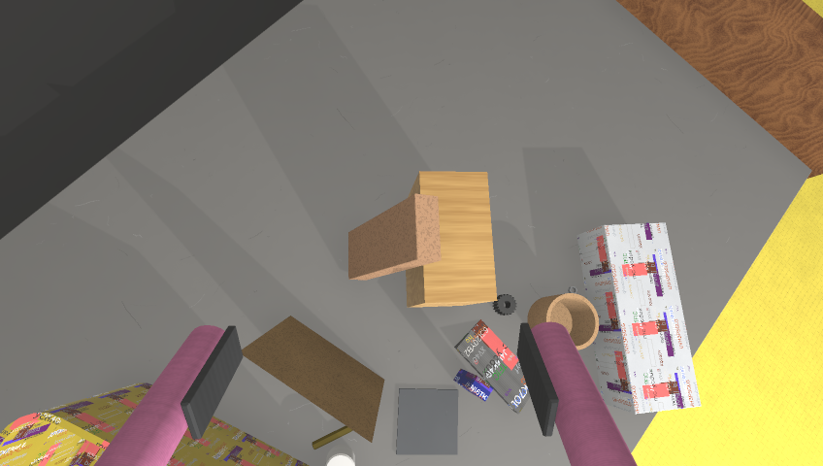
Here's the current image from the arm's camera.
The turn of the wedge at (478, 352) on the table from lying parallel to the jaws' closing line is 47°.
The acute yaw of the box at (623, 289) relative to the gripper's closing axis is 86°.
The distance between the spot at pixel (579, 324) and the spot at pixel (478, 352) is 5in.
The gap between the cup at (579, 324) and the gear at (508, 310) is 1in.
